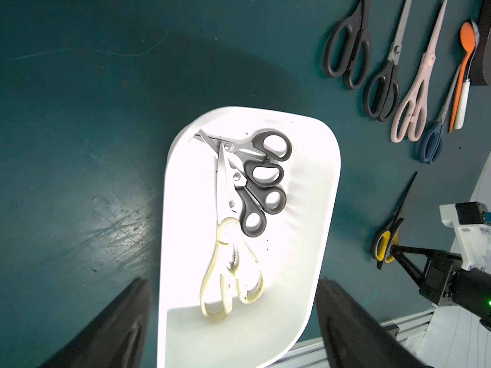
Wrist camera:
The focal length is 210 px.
planar TCP move to the white storage box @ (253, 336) (centimeters) = right 2.2 / down 18.8
EE-frame delta to the black-handled scissors @ (357, 39) (centimeters) = right 14.4 / up 10.5 / forward 22.7
forward reach from the fingertips to the yellow scissors @ (234, 263) (centimeters) = 11.2
the white storage box depth along approach from the jaw tips (centimeters) = 8.0
